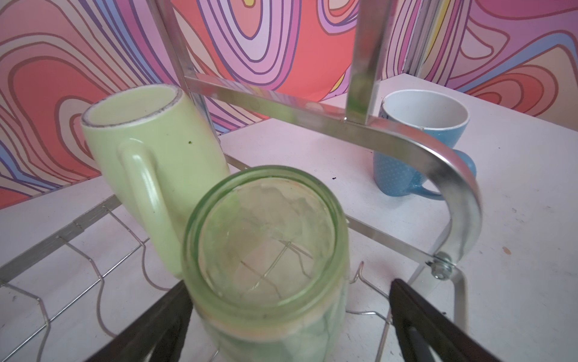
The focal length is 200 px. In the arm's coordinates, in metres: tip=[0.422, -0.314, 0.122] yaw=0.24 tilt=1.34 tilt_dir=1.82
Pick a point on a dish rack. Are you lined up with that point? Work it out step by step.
Dish rack: at (414, 141)
Where the gripper would land if lowered straight down: (294, 353)
Offset right in the picture ~ 0.062 m
Offset up in the picture ~ 0.044 m
Picture right, in the arm's axes = (cos(yaw), sin(yaw)) = (cos(0.24), sin(0.24)) = (0.971, 0.238)
Picture up, in the arm's axes = (-sin(yaw), cos(yaw)) = (-0.238, 0.971)
Move = offset right * picture right + offset up * picture up = 0.062 * (0.971, 0.238) + 0.044 * (-0.238, 0.971) = (0.050, 0.057) m
Target = tip + move = (0.422, -0.314) + (0.050, 0.057) = (0.472, -0.257) m
Distance to move = sqrt(0.050**2 + 0.057**2) = 0.076 m
Lined up (within 0.02 m)? 0.076 >= 0.02, so no
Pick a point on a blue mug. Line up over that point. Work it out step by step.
Blue mug: at (428, 111)
Where the gripper would land if lowered straight down: (294, 353)
Offset right in the picture ~ 0.167 m
Offset up in the picture ~ 0.191 m
Picture right, in the arm's axes = (cos(yaw), sin(yaw)) = (cos(0.24), sin(0.24)) = (0.971, 0.238)
Picture up, in the arm's axes = (-sin(yaw), cos(yaw)) = (-0.238, 0.971)
Move = offset right * picture right + offset up * picture up = 0.167 * (0.971, 0.238) + 0.191 * (-0.238, 0.971) = (0.117, 0.225) m
Target = tip + move = (0.422, -0.314) + (0.117, 0.225) = (0.539, -0.089) m
Distance to move = sqrt(0.117**2 + 0.225**2) = 0.254 m
Lined up to begin with (within 0.02 m)? 0.254 >= 0.02, so no
